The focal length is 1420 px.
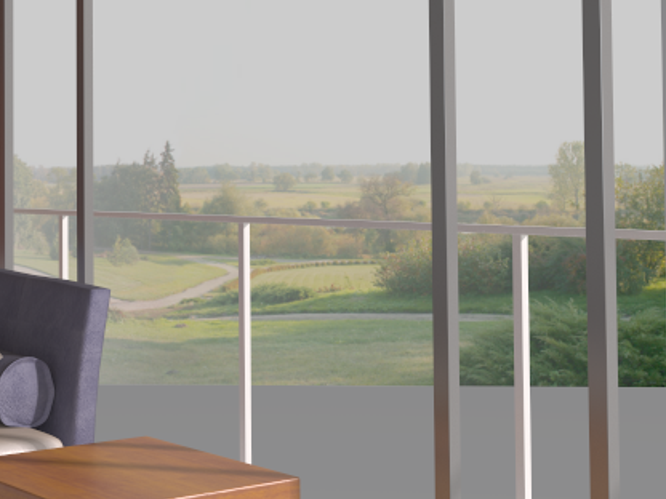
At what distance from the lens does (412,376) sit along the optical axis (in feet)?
79.4

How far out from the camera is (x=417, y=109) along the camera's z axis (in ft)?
78.6

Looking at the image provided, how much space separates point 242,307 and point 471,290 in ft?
62.6

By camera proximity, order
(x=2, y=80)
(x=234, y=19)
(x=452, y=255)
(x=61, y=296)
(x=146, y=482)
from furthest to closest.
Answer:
(x=234, y=19)
(x=2, y=80)
(x=61, y=296)
(x=452, y=255)
(x=146, y=482)

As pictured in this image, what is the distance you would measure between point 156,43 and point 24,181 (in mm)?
3255

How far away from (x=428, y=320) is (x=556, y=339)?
2.12 metres

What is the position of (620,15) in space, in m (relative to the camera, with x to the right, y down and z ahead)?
(4.76, -3.91, 23.94)

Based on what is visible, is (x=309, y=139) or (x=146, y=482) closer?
(x=146, y=482)

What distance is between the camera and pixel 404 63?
23.9 meters

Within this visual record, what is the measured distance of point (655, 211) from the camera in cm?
2412

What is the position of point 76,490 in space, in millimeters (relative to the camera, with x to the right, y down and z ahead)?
(-553, 517, 3072)

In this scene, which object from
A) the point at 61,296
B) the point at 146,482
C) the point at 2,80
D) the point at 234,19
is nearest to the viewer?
the point at 146,482

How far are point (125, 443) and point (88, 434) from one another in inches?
9.6

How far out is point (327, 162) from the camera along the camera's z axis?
23971 mm

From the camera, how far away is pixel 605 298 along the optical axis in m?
3.07

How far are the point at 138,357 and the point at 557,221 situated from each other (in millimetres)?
7372

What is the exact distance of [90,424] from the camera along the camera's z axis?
12.5 ft

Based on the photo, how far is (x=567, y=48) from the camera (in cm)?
2394

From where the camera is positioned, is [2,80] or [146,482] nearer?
[146,482]

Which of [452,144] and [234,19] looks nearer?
[452,144]

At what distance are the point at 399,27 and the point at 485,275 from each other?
14.4 feet

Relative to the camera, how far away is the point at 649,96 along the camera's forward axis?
2401 centimetres

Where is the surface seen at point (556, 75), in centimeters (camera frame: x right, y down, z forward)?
(371, -291, 2396)
